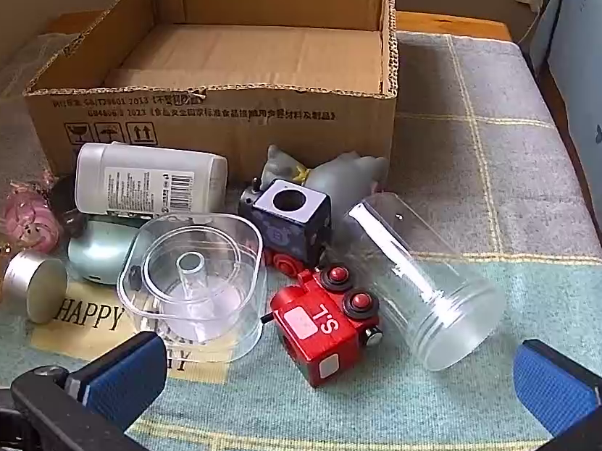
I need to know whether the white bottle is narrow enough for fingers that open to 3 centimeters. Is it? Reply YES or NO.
NO.
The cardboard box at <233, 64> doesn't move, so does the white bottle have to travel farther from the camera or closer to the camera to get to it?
farther
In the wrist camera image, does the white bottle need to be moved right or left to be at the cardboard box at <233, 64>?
right
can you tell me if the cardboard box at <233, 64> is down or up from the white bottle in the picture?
up
